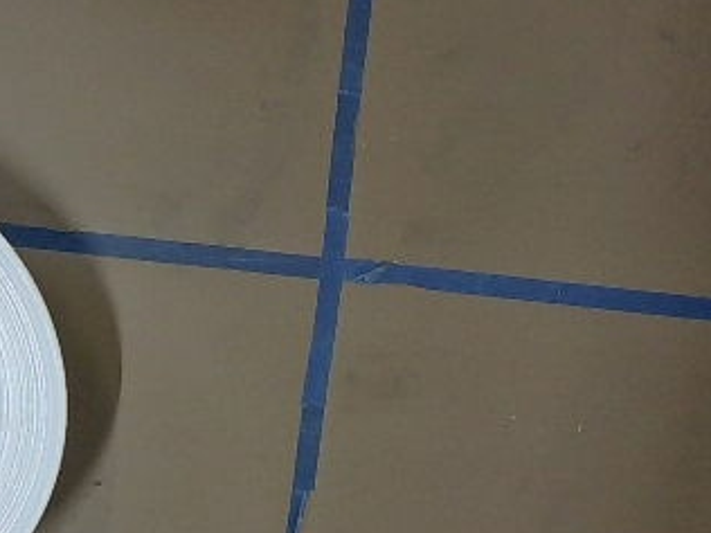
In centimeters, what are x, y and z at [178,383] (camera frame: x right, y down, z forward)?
(-7.9, 5.3, 46.7)

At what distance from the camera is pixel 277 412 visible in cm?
47.2

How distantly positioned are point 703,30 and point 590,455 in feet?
0.629

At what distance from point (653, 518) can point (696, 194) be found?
147mm

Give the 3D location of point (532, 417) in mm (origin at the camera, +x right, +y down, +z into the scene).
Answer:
(78, 67, 480)

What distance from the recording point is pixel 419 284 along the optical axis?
46.7 cm

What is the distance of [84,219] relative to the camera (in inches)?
17.79

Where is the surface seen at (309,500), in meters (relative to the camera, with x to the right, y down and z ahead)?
(-0.021, 0.106, 0.480)

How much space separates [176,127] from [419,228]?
11.5 cm

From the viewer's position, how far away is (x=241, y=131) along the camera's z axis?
450 mm

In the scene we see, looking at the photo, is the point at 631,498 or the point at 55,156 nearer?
the point at 55,156

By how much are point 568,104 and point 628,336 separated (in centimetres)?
10.6

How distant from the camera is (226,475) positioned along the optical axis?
1.559ft

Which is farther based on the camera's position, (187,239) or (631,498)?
(631,498)

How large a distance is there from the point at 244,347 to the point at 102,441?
0.078m

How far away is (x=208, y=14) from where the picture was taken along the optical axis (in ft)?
1.447

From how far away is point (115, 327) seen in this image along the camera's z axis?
461mm

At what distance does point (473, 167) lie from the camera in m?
0.460

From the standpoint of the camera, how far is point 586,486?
48.7 centimetres

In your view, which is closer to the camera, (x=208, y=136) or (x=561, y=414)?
(x=208, y=136)

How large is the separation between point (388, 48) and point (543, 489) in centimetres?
20.9
